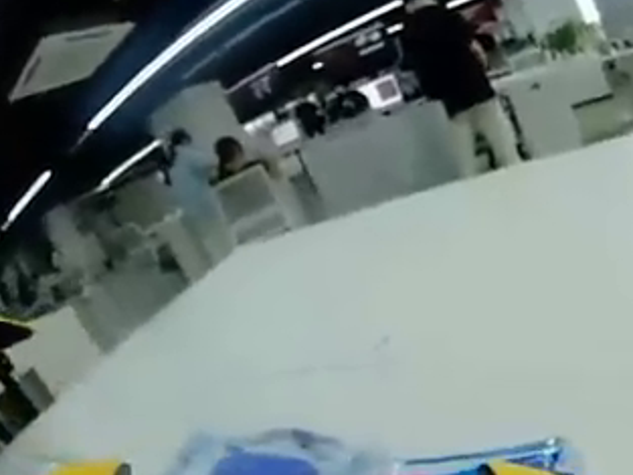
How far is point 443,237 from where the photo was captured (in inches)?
26.41

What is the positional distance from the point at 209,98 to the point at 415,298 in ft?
18.21

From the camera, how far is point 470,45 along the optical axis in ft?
7.70

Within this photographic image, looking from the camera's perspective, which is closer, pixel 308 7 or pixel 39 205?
pixel 39 205

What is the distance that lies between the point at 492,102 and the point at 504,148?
0.33 meters

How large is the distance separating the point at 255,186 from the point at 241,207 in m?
0.19

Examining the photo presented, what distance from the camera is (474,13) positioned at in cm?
467.1

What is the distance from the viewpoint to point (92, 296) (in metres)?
4.83

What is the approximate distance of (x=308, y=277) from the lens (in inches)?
30.66

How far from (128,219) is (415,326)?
525.8 cm

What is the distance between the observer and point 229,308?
2.685 ft

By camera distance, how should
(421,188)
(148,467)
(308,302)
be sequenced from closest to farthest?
1. (148,467)
2. (308,302)
3. (421,188)

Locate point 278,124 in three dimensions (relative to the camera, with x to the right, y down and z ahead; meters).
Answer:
(-0.330, -1.006, 3.693)

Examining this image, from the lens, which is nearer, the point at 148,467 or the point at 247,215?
the point at 148,467

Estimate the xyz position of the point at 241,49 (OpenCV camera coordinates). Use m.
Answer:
(-0.960, -2.521, 5.263)

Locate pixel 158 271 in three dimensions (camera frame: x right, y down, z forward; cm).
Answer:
(-199.5, 41.5, 516.8)

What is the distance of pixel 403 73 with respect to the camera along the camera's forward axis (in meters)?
3.25

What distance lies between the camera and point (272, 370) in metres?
0.51

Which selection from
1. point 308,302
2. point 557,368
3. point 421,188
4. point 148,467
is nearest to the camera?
point 557,368

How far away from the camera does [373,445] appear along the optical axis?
309mm

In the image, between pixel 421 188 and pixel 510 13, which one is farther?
pixel 510 13

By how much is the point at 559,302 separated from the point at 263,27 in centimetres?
556.7

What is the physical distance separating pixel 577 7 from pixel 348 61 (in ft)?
11.72
